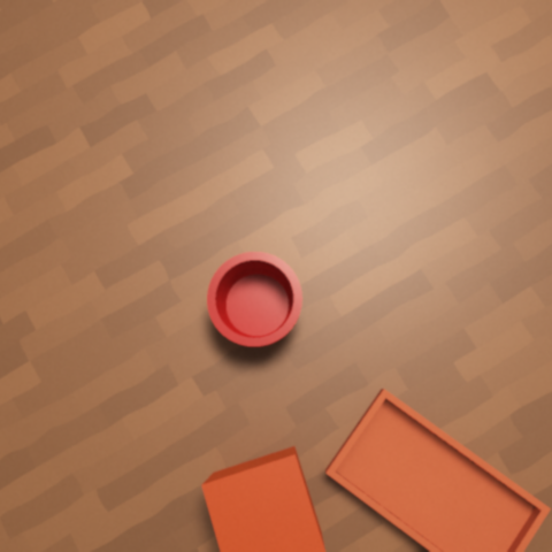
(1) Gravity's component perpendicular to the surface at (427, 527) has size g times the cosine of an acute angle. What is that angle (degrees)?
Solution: 0 degrees
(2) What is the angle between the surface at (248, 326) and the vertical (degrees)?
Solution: 89 degrees
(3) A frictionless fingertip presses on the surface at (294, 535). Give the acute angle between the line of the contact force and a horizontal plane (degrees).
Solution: 90 degrees
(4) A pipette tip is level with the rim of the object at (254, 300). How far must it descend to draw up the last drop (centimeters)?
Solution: 2.7 cm
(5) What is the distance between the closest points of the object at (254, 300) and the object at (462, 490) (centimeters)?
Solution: 5.7 cm
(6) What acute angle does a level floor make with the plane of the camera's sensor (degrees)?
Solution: 10 degrees
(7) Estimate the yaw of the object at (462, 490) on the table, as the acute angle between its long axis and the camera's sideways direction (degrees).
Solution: 36 degrees
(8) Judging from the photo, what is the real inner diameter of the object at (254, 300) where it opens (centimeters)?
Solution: 4.0 cm
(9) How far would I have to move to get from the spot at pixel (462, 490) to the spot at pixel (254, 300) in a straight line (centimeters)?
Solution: 14.7 cm
